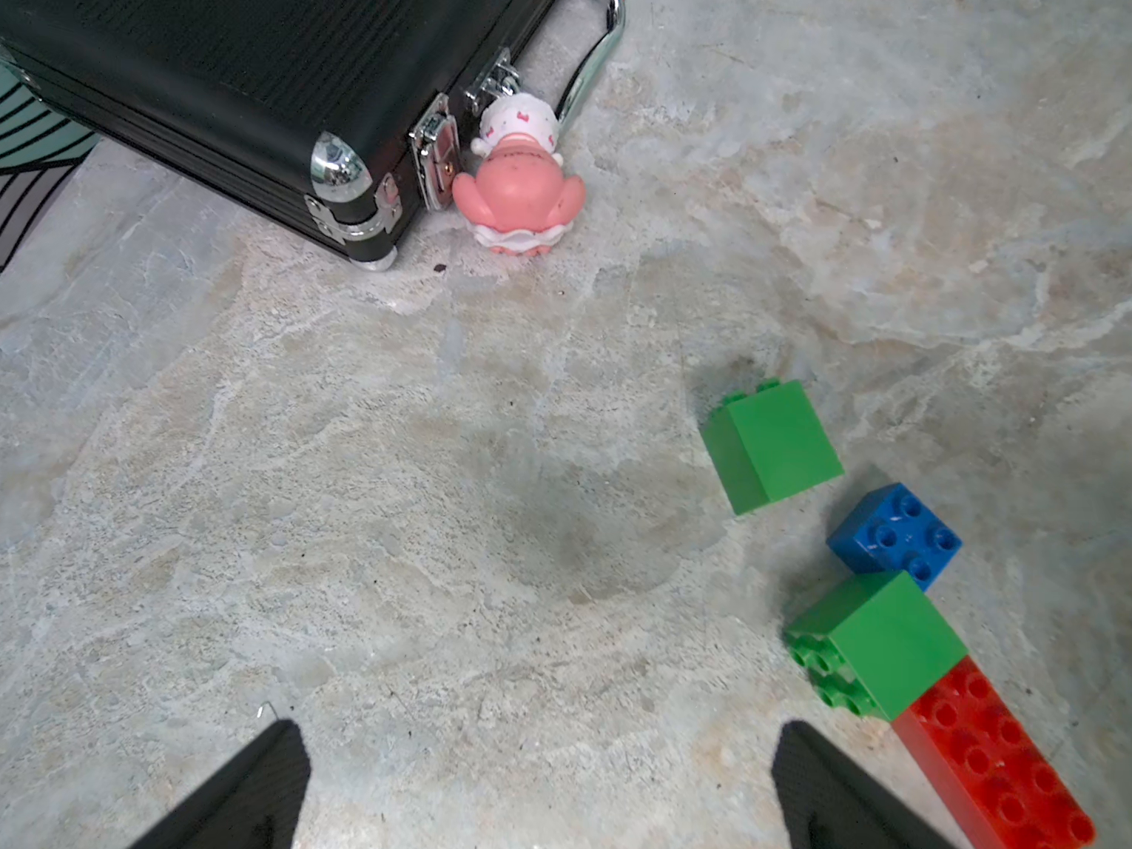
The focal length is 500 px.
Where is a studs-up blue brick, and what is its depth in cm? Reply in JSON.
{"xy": [896, 530], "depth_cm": 19.5}
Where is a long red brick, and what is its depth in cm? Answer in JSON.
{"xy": [999, 776], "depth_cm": 17.6}
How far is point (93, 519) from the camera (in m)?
0.21
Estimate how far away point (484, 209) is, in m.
0.22
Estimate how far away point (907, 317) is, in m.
0.24
